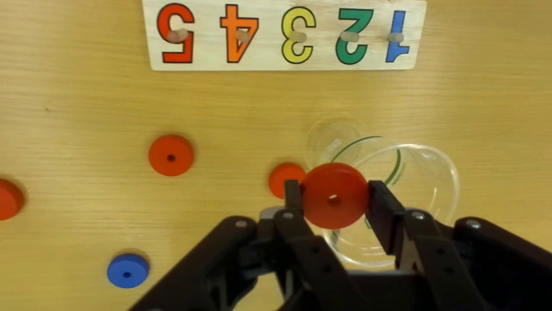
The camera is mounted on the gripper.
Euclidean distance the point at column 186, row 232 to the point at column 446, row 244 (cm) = 26.3
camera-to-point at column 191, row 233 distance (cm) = 31.7
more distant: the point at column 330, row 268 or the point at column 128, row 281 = point at column 128, row 281
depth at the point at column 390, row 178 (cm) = 33.0
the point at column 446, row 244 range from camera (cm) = 10.0
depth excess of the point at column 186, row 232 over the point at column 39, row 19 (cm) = 9.2
